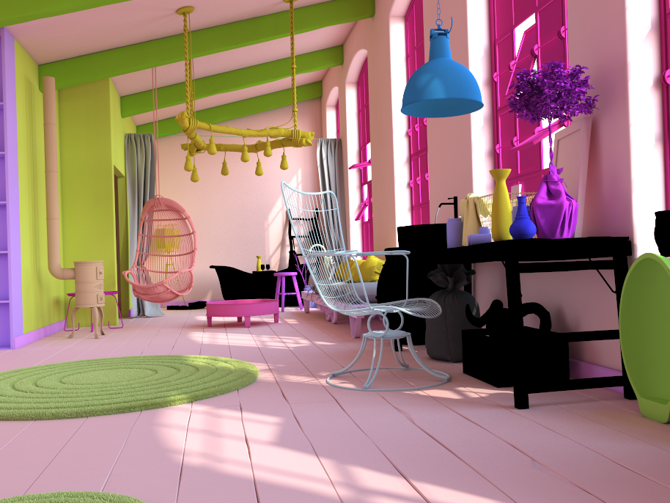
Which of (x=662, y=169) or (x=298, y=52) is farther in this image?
(x=298, y=52)

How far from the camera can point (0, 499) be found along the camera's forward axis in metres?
2.04

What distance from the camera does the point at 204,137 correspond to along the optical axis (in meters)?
12.0

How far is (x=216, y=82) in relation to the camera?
9.84 m

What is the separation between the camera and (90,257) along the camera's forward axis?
8.46 meters

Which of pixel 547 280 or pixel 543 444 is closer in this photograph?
pixel 543 444

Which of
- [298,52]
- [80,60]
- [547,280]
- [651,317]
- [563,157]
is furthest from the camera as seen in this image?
[298,52]

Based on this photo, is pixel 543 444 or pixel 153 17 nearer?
pixel 543 444

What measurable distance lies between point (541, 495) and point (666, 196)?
1.99 meters

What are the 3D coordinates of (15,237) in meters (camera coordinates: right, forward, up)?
(-3.11, 6.41, 0.14)

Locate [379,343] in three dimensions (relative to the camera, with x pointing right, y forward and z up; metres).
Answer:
(0.39, 5.73, -0.81)

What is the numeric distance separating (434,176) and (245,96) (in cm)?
643

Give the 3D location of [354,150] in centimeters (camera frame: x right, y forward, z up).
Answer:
(31, 1016, 157)

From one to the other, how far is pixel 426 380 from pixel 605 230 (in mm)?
1343

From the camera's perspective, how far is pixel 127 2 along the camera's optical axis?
653 cm

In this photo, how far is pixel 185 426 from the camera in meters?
3.00

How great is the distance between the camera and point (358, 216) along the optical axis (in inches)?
394

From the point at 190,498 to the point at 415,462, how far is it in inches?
31.4

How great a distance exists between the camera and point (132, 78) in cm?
889

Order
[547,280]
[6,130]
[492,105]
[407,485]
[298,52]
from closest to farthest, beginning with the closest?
1. [407,485]
2. [547,280]
3. [492,105]
4. [6,130]
5. [298,52]

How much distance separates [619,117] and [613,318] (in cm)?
106

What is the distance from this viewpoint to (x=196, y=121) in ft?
23.2

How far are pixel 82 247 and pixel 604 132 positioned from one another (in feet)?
22.5
